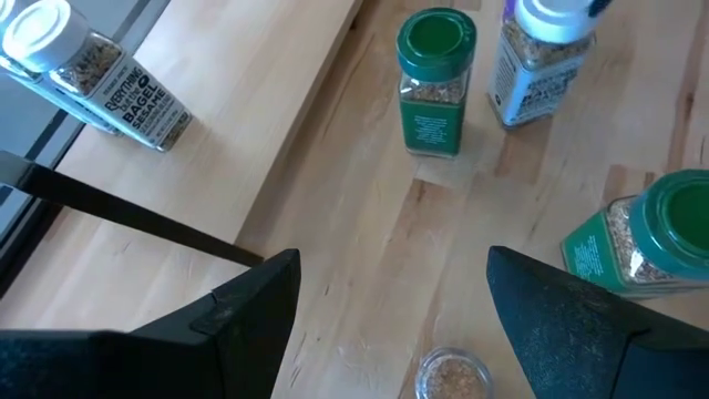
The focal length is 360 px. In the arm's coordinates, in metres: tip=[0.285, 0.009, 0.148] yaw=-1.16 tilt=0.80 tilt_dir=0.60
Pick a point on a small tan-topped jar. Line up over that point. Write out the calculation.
Small tan-topped jar: pixel (454, 378)
Going straight down, the gripper lands at: (416, 321)
Offset right in the picture ≈ 0.020 m
Offset up in the picture ≈ -0.034 m
Picture right, in the arm's axes = (cos(yaw), sin(yaw)) = (cos(-1.16), sin(-1.16)) = (0.399, -0.917)
Picture up, in the arm's axes = (-sin(yaw), cos(yaw)) = (0.917, 0.399)
Move = offset right × picture right + offset up × picture up = 0.020 × (0.399, -0.917) + (-0.034) × (0.917, 0.399) = (-0.023, -0.032) m
New position = tip + move = (0.285, 0.009) + (-0.023, -0.032) = (0.262, -0.023) m
Length of the move = √((-0.023)² + (-0.032)²) = 0.039 m
Lined up to begin with (within 0.02 m)? 0.039 ≥ 0.02, so no
